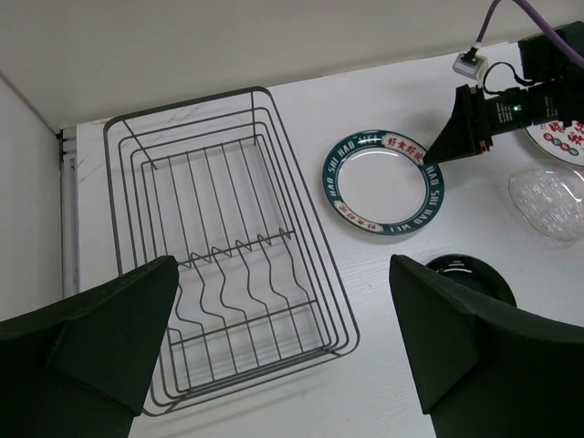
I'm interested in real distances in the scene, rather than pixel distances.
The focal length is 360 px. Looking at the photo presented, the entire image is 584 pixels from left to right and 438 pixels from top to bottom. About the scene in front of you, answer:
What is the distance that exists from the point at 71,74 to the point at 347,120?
0.466 m

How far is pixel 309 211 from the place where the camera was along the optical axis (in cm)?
58.1

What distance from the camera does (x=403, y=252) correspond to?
1.822 feet

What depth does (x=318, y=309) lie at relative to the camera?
0.517 meters

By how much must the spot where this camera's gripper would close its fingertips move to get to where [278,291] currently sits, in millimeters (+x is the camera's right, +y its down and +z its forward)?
(-17, 83, 376)

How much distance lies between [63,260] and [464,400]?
615 mm

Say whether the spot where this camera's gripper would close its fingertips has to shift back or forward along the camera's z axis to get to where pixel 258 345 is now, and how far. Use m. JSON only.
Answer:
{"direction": "forward", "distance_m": 0.343}

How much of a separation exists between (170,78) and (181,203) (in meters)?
0.228

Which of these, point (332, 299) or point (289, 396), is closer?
point (289, 396)

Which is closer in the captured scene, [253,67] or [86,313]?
[86,313]

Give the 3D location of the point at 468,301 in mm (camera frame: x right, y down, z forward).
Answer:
(45, 20, 91)

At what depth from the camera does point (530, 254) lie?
1.830 feet

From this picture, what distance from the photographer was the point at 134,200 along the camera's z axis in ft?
1.901

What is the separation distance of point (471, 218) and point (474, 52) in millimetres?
256

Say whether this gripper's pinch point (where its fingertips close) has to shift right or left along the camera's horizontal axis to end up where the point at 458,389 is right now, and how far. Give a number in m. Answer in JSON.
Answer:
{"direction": "right", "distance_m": 0.047}

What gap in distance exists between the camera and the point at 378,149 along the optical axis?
2.072ft

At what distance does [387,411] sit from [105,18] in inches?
26.15

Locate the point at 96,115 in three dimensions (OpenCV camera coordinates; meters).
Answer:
(-0.364, -0.199, 0.649)

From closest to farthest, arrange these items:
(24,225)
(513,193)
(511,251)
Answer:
(24,225) → (511,251) → (513,193)

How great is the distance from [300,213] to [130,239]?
0.885 feet

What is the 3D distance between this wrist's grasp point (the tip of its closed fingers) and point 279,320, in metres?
0.378

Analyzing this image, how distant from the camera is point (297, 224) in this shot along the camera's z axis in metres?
0.571

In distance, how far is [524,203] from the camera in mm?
595

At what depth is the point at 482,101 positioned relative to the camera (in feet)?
1.675

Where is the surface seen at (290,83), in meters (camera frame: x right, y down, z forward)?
(-0.008, -0.274, 0.694)

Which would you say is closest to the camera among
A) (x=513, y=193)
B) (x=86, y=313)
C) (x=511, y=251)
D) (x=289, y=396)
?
(x=86, y=313)
